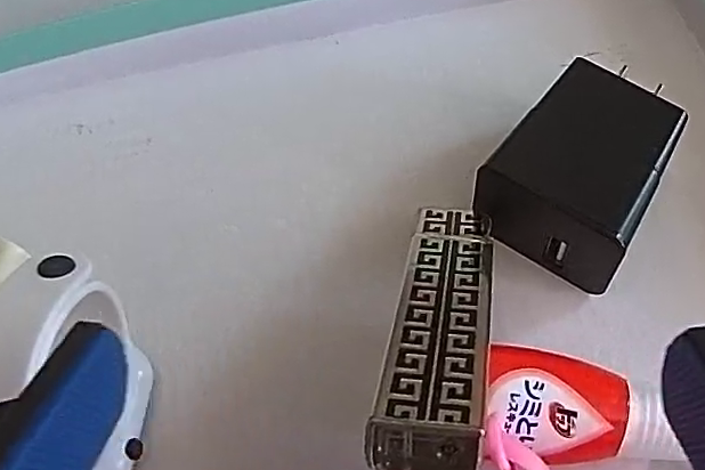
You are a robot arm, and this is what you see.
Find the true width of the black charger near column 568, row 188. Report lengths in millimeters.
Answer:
39
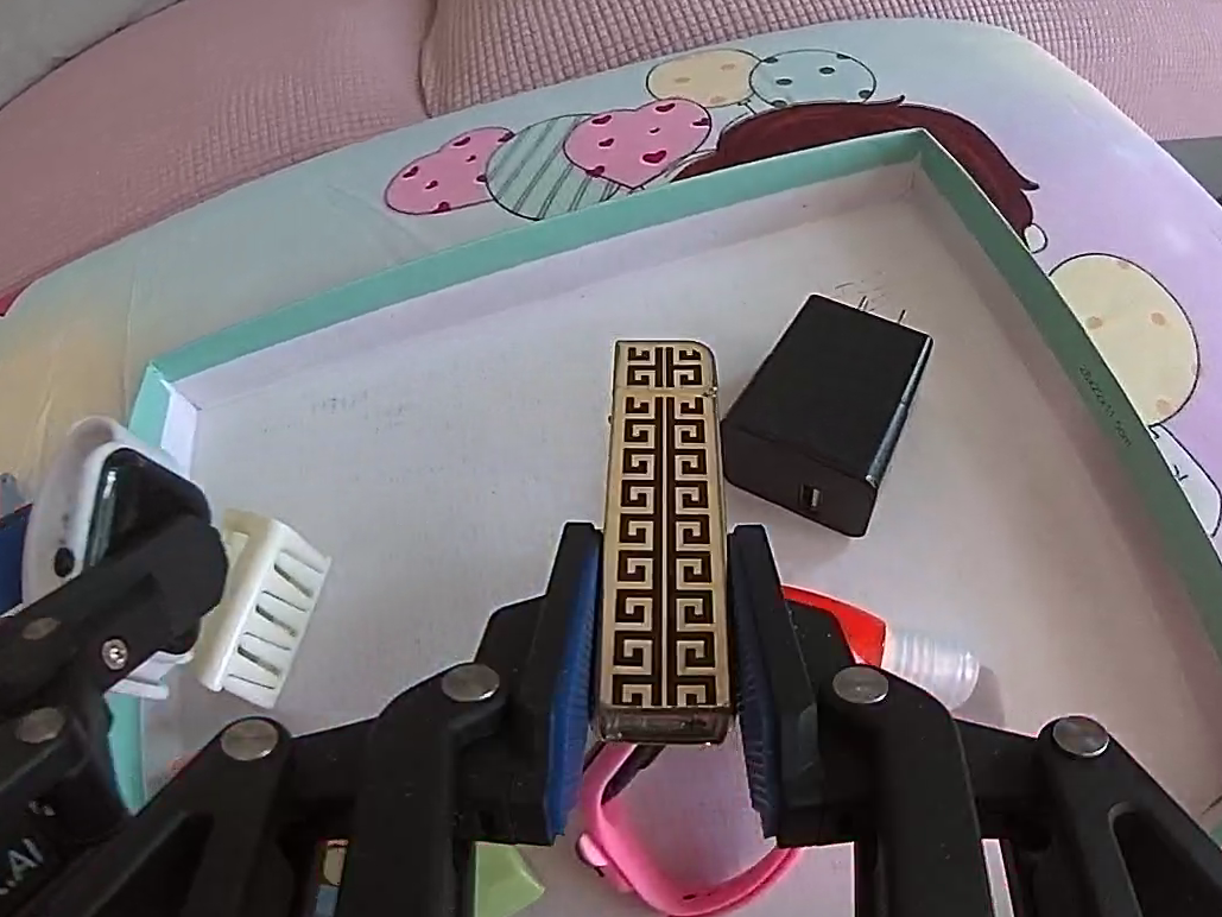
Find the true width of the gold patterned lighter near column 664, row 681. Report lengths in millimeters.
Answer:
19
